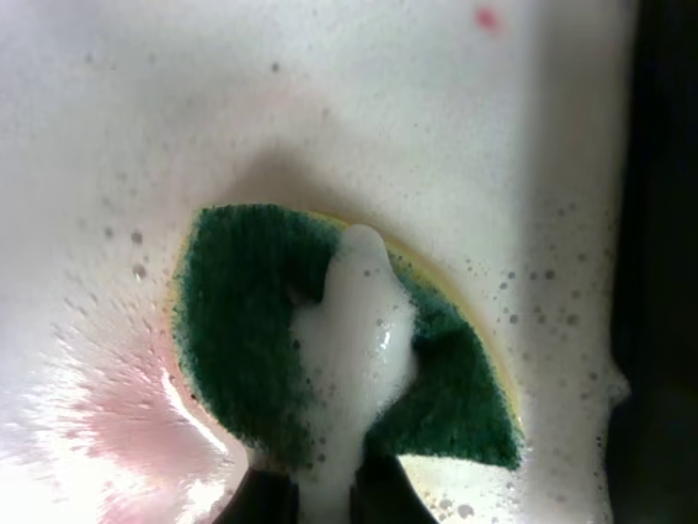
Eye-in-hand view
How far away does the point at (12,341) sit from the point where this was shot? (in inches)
3.6 in
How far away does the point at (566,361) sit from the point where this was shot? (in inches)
3.7 in
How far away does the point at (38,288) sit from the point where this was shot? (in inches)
3.6 in
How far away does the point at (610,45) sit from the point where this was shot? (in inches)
3.6 in
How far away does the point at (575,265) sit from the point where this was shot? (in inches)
3.5 in
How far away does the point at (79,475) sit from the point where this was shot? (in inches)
3.8 in
